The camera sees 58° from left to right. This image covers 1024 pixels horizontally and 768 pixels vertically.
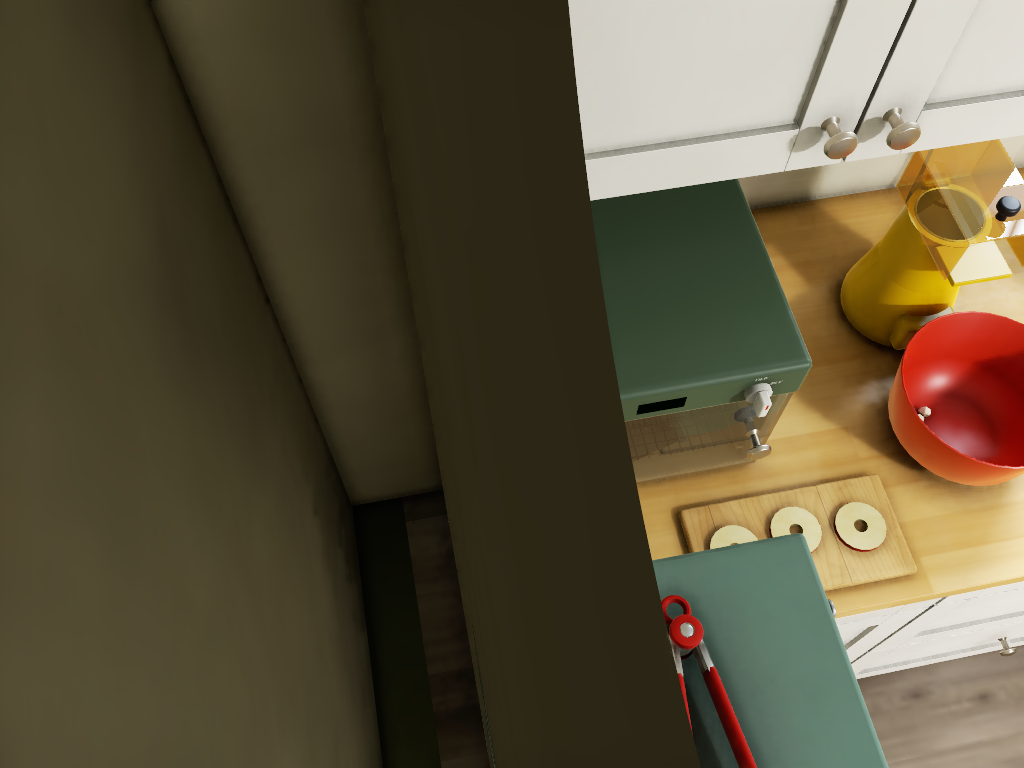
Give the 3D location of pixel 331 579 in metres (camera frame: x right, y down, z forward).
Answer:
(-0.317, 0.343, 1.638)

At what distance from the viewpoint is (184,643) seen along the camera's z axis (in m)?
0.725

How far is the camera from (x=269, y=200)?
127.3cm

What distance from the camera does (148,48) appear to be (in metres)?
0.937

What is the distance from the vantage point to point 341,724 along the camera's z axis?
1.468 meters

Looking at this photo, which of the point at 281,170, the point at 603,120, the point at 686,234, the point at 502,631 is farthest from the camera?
the point at 281,170

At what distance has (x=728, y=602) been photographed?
0.482 m

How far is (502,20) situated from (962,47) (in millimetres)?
919

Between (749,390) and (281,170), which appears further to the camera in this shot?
(281,170)

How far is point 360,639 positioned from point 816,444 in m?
1.068

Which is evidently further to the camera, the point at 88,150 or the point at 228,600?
the point at 228,600

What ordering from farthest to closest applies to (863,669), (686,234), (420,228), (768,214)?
(863,669) → (768,214) → (686,234) → (420,228)

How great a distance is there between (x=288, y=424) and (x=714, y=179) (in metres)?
0.815

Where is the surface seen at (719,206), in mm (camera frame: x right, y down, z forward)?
(250, -214, 1125)

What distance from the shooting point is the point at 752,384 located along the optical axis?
3.376 ft

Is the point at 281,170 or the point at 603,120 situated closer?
the point at 603,120

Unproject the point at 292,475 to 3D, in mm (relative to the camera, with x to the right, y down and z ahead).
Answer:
(-329, 137, 1398)

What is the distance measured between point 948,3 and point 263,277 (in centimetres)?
99.6

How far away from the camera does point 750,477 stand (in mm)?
1272

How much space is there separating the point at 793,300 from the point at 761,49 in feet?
2.296

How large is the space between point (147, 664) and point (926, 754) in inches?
72.03

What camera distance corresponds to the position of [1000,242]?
1468 mm

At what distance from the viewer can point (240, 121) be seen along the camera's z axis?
3.752 feet
